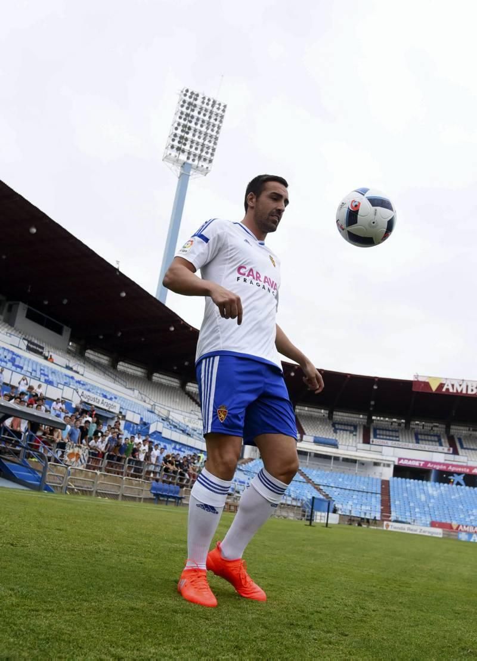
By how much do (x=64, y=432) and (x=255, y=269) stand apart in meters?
14.1

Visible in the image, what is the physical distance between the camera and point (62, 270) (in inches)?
1025

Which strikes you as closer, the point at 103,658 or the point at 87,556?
the point at 103,658

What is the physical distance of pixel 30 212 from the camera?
20.9 m

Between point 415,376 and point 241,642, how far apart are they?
129 ft

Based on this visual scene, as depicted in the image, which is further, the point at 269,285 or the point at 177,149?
the point at 177,149

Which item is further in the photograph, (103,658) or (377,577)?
(377,577)

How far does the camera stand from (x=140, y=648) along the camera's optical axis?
1.50 m

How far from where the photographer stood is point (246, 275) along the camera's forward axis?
9.89 ft

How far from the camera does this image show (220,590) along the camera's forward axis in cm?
275

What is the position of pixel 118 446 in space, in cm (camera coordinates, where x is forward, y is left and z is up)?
(1666, 366, -352)

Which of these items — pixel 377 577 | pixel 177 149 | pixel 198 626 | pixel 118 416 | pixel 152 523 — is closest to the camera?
pixel 198 626

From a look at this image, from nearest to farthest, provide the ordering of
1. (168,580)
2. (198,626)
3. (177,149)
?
(198,626) < (168,580) < (177,149)

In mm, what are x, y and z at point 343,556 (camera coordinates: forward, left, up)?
(5879, -1125, -2429)

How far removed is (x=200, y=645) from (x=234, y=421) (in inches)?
42.9

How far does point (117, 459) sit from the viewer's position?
15.6 meters

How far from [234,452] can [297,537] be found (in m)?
6.49

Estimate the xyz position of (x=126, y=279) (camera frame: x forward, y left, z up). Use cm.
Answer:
(2634, 541, 244)

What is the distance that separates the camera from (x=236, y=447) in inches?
104

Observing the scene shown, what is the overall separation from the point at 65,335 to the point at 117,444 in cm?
1841

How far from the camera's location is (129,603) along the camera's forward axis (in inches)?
78.7

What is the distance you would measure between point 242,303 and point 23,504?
4106 mm

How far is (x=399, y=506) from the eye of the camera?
112 ft
